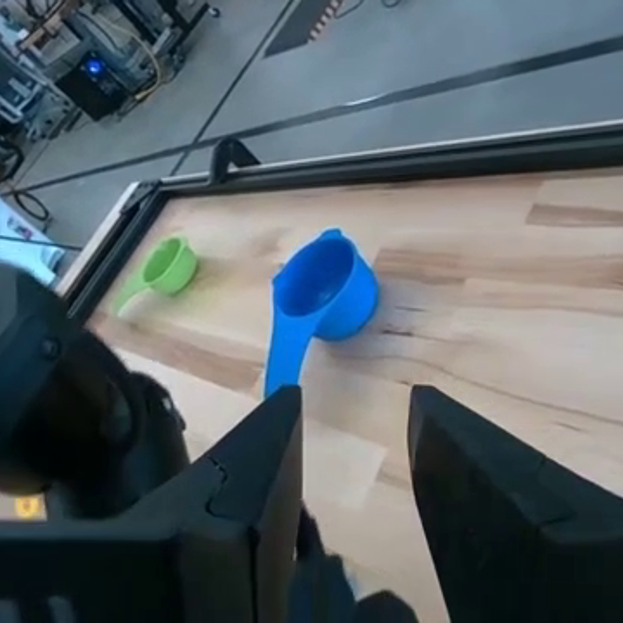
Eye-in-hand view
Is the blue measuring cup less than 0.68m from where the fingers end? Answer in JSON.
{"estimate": true}
